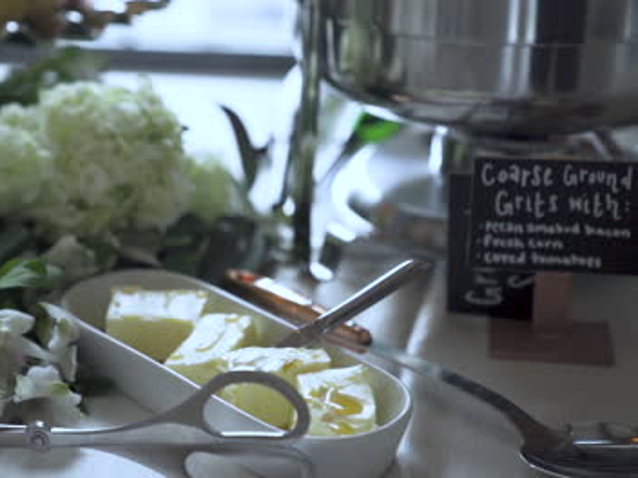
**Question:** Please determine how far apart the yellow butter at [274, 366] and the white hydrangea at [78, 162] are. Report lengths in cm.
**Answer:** About 24.2 cm.

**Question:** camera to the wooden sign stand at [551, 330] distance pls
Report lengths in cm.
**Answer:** About 116.7 cm.

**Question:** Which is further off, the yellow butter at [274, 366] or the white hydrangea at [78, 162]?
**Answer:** The white hydrangea.

